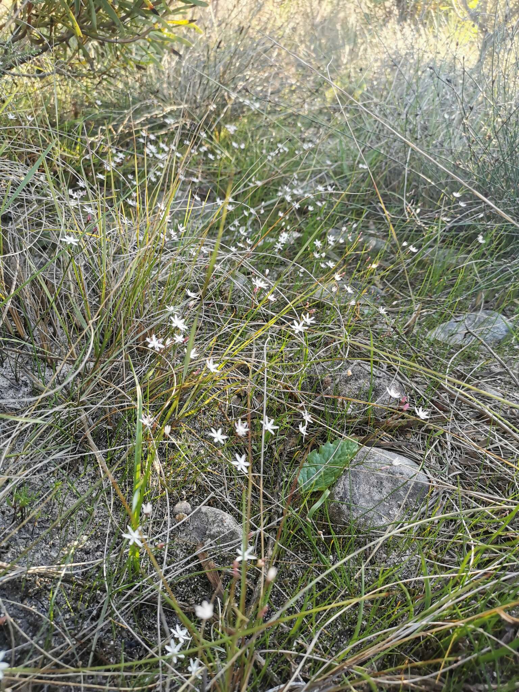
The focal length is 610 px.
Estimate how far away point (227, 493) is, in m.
0.70
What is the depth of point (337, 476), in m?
0.70
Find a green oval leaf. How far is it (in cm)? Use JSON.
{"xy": [326, 465], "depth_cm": 71.3}
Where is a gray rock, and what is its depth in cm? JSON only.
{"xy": [377, 489], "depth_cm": 72.9}
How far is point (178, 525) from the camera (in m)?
0.66
